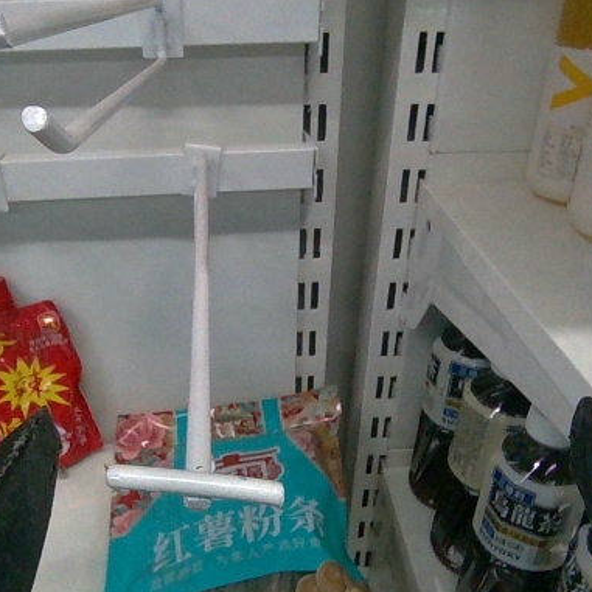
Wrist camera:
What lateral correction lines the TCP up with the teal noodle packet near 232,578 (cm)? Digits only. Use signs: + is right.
-2.2
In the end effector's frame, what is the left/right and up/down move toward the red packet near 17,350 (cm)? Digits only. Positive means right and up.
[-19.7, -21.9]
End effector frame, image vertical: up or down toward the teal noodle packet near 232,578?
down
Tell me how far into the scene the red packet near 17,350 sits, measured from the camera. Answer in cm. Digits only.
50.3
